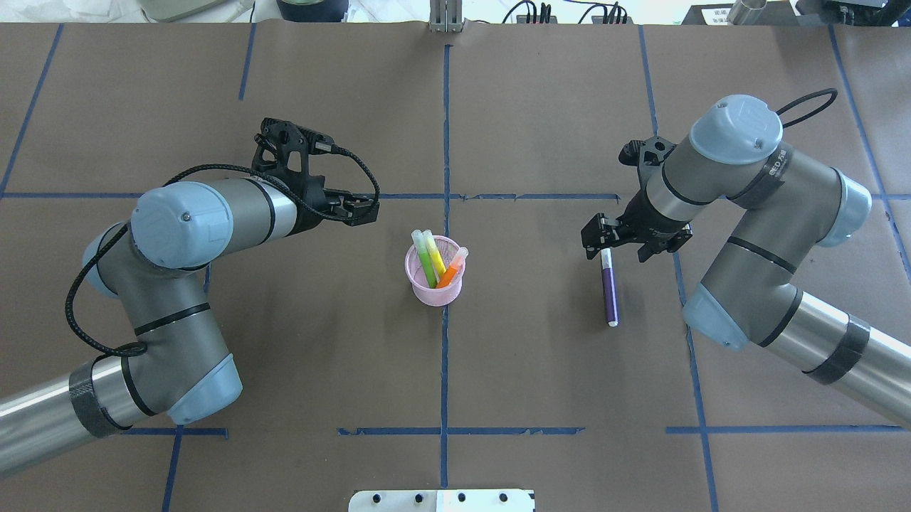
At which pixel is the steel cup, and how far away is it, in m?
(743, 12), 1.074 m
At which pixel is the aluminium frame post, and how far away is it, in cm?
(445, 16), 99.4 cm
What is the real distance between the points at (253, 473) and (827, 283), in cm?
97.8
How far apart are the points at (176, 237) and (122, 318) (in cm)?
49.7
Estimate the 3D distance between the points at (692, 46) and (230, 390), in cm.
104.8
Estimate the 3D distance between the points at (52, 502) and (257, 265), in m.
0.434
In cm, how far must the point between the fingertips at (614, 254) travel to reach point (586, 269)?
7.3
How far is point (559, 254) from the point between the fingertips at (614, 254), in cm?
9.9
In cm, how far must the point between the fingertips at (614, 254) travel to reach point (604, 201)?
14.3
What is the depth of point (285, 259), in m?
0.856
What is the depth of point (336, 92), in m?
0.976
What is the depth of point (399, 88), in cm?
98.0
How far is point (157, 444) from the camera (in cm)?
74.2
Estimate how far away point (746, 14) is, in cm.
107.5
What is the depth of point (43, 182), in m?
0.897
